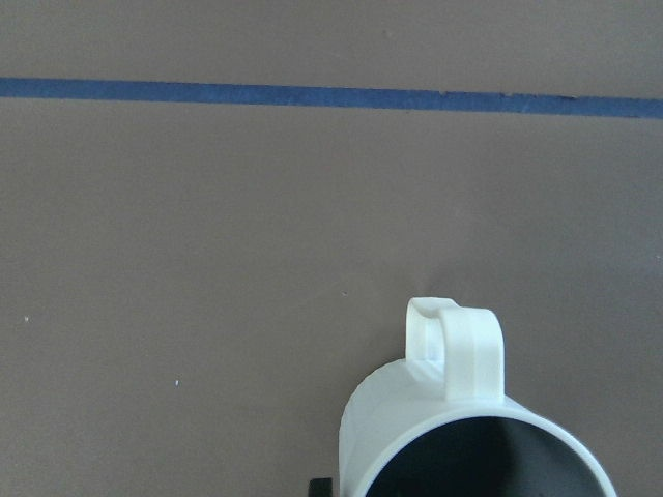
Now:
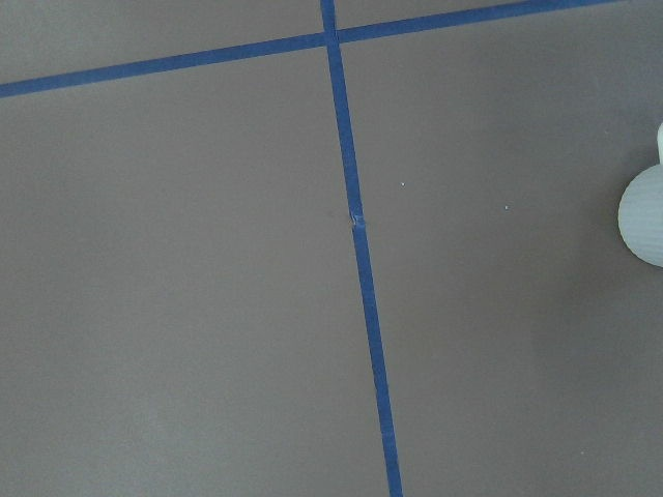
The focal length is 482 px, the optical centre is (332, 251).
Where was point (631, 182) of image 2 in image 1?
[365, 379]
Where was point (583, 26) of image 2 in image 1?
[331, 135]
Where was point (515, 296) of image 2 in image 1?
out of view
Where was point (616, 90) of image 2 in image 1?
[367, 236]
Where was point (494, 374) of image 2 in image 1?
out of view
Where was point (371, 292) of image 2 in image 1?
out of view
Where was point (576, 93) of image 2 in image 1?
[306, 230]
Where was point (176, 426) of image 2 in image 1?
out of view
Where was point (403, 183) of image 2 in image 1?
[24, 318]
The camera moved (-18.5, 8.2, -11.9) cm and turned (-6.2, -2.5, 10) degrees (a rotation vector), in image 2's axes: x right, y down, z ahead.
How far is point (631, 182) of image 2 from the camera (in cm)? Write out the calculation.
In image 1: (365, 379)
Lens distortion: small
With the camera's turn undone = (365, 379) rotated by (6.2, 2.5, -10) degrees = (402, 316)
Shift in x = 402 - 631 = -229 px
Pixels from centre = 402 - 332 = 70 px
Depth = (focal length * move right - pixels from centre * move ahead) / shift = (482 * (-18.5) - 70 * (-11.9)) / (-229) = (-8917 - (-833)) / (-229) = -8084 / (-229) = 35.3 cm
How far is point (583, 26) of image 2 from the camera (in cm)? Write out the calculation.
In image 1: (331, 135)
Lens distortion: small
With the camera's turn undone = (331, 135) rotated by (6.2, 2.5, -10) degrees = (327, 79)
Shift in x = 327 - 583 = -256 px
Pixels from centre = 327 - 332 = -5 px
Depth = (focal length * move right - pixels from centre * move ahead) / shift = (482 * (-18.5) - (-5) * (-11.9)) / (-256) = (-8917 - 59.5) / (-256) = -8976.5 / (-256) = 35.1 cm
